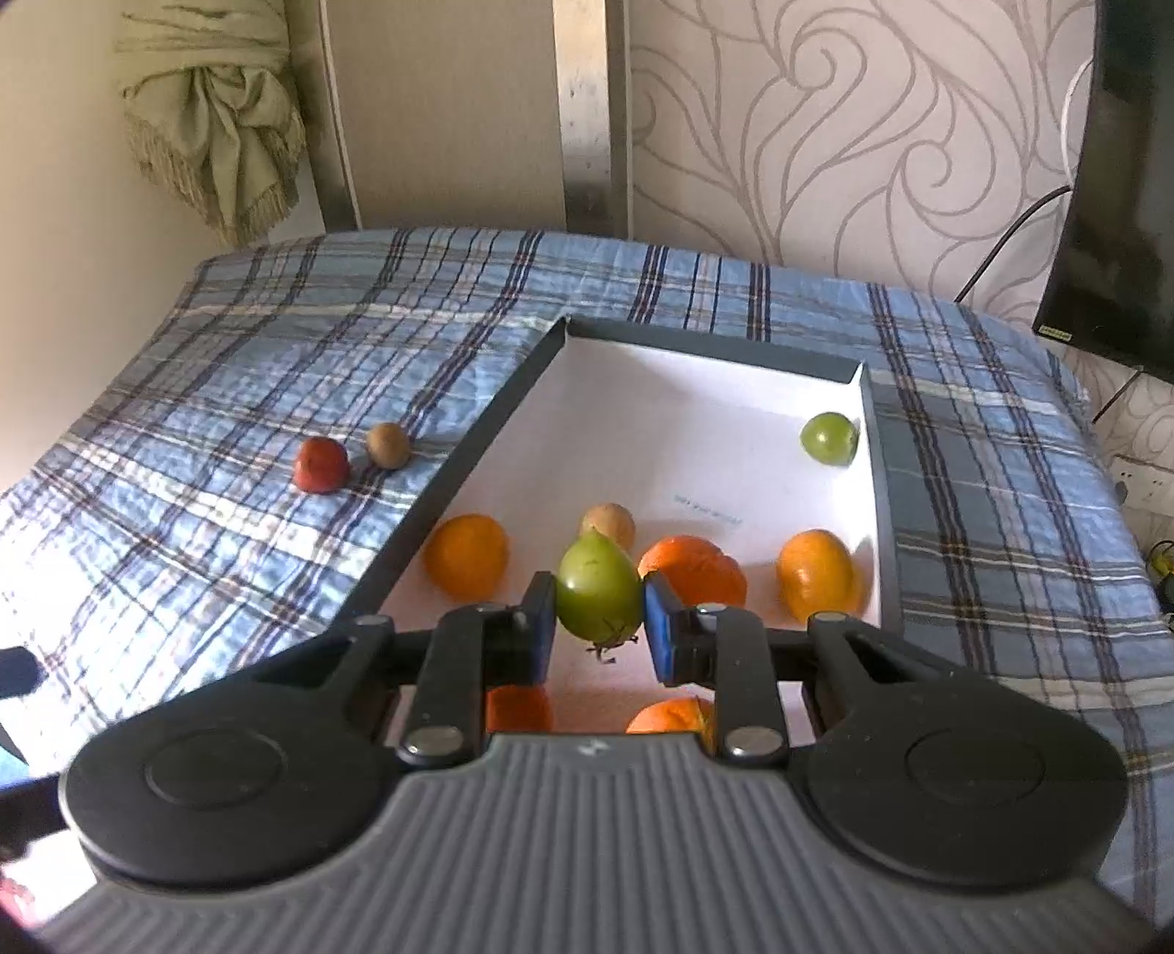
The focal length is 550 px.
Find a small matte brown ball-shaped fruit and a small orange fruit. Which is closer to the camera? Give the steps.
Small matte brown ball-shaped fruit: at (389, 448), depth ~ 26.4 cm
Small orange fruit: at (695, 568), depth ~ 17.8 cm
Compare the depths: 17.8 < 26.4
Closer to the camera: small orange fruit
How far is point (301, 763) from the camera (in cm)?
4.7
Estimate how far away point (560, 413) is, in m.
0.285
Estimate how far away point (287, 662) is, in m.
0.068
